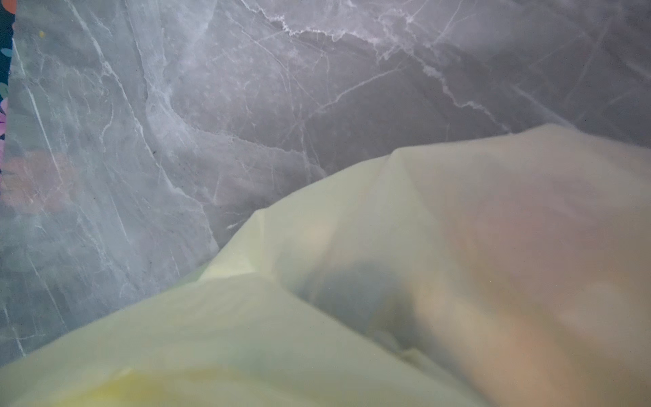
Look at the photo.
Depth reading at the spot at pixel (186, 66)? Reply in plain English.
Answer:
The distance from the camera to the spot at pixel (186, 66) comes out to 19.1 cm.
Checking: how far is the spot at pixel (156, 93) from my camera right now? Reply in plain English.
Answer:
The distance between the lens and the spot at pixel (156, 93) is 20.3 cm.
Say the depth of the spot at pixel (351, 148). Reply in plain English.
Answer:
The spot at pixel (351, 148) lies at roughly 14.8 cm from the camera.
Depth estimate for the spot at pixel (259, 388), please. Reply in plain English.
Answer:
From the lens, the spot at pixel (259, 388) is about 7.9 cm away.
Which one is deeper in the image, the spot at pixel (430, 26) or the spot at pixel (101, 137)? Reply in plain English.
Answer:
When the spot at pixel (101, 137) and the spot at pixel (430, 26) are compared by camera distance, the farther is the spot at pixel (101, 137).
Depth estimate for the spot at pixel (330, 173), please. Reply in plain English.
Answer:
From the lens, the spot at pixel (330, 173) is about 15.3 cm away.
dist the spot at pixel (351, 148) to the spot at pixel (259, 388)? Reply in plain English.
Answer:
The distance from the spot at pixel (351, 148) to the spot at pixel (259, 388) is 12.0 cm.
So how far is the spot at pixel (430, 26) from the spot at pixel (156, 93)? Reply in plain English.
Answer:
From the spot at pixel (430, 26) to the spot at pixel (156, 93) it is 22.8 cm.
